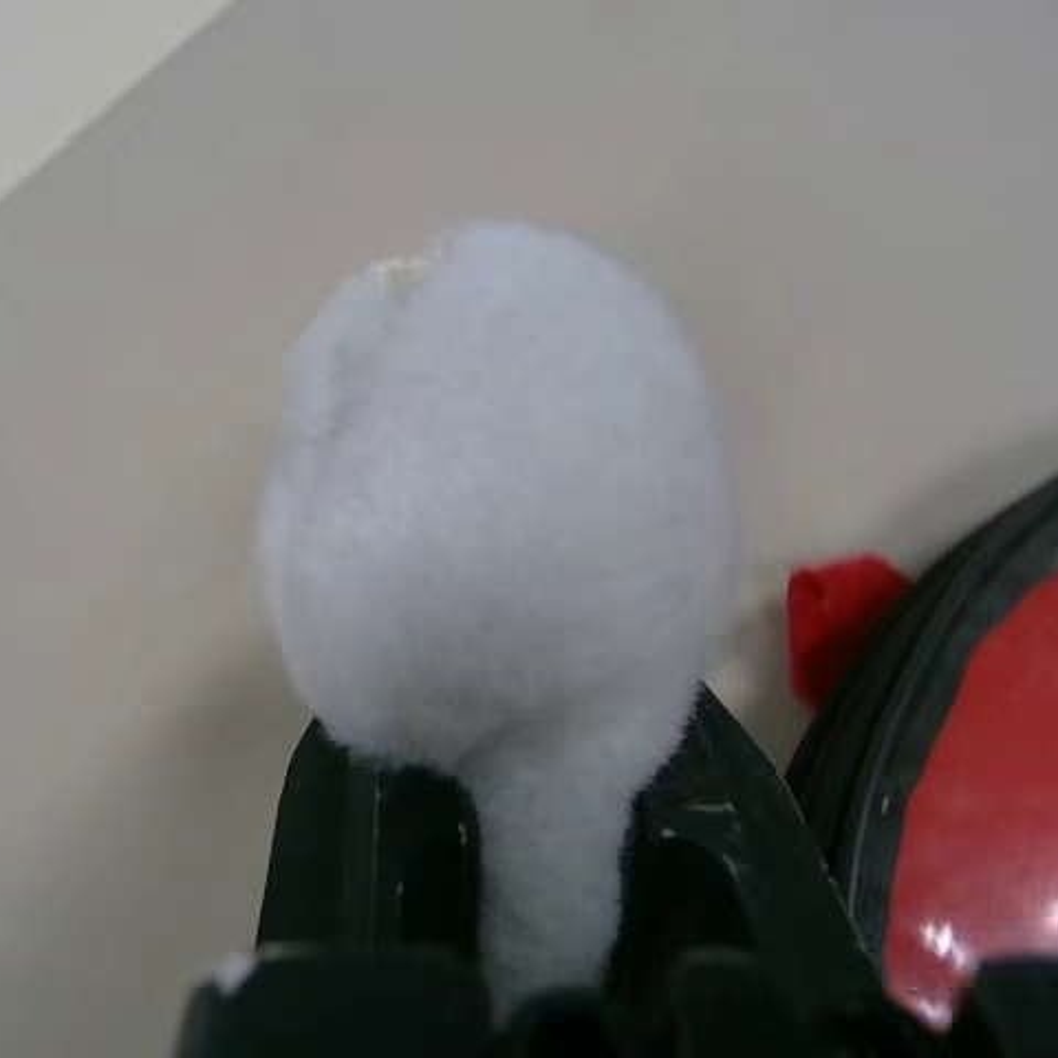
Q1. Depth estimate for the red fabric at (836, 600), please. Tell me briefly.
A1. Close to 14.1 centimeters.

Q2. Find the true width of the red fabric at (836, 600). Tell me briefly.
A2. I'd estimate 1.4 centimeters.

